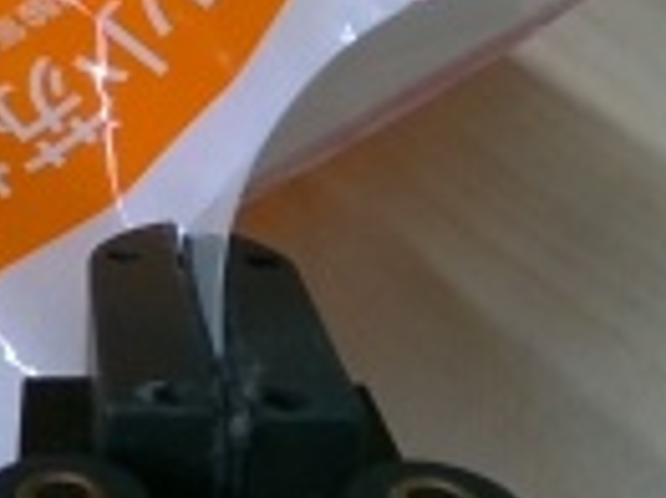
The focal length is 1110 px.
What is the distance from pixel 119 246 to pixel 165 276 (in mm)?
11

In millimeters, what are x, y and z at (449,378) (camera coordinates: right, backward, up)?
(13, -138, -15)

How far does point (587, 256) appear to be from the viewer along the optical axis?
0.14 meters

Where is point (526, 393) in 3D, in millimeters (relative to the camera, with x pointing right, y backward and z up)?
(21, -137, -17)

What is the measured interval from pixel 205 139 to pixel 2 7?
38 mm

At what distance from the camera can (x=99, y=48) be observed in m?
0.12

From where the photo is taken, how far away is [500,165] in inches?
5.82

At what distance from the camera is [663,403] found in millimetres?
135

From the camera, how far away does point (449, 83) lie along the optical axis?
5.84 inches

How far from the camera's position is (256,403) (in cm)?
7.6

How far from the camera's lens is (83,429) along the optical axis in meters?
0.09

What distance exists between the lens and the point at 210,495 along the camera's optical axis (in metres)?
0.08

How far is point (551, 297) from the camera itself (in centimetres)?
14.1

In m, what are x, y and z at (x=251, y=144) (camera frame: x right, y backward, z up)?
(-0.008, -0.111, 0.010)

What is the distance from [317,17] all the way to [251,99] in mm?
10

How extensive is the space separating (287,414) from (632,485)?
68mm
